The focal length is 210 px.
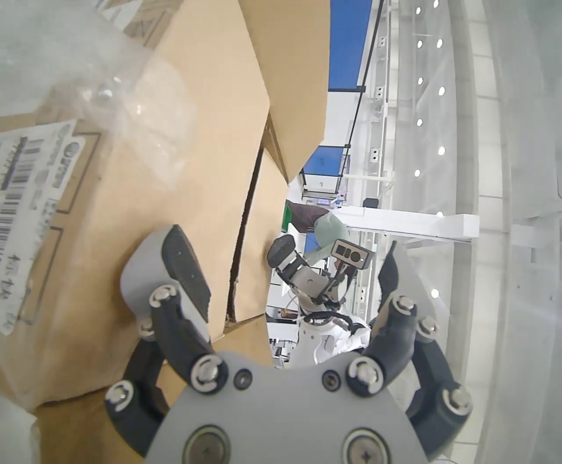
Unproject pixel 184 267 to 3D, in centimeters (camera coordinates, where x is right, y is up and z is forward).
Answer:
(-4.6, -1.6, 9.2)

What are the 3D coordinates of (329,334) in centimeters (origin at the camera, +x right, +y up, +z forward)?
(7.2, -17.7, 35.7)

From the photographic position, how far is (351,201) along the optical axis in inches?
234.29

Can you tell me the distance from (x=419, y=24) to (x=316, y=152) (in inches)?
213.07

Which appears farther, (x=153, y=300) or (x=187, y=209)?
(x=187, y=209)

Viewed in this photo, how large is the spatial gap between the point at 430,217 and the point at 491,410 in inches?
171.90

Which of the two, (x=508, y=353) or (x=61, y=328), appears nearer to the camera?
(x=61, y=328)

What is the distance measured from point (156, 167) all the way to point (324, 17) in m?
0.25

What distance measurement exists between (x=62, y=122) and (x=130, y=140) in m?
0.03

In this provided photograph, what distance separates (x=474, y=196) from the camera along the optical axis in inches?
169.38

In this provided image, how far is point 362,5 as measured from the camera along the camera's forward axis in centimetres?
168.9

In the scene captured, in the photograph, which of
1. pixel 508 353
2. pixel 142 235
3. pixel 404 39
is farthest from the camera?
pixel 404 39

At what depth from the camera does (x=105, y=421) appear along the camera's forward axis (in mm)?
79

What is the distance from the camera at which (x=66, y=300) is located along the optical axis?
0.223 ft

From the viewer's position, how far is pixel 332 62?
91.39 inches

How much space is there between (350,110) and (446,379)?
3.56 meters

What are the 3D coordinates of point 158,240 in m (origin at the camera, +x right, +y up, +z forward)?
(-0.057, -0.004, 0.091)

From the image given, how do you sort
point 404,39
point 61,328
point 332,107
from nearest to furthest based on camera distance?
point 61,328
point 332,107
point 404,39

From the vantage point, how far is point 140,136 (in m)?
0.09

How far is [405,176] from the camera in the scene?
5.76 metres

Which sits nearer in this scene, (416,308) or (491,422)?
(416,308)

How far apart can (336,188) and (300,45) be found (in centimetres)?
568.2

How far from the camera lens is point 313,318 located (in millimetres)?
347
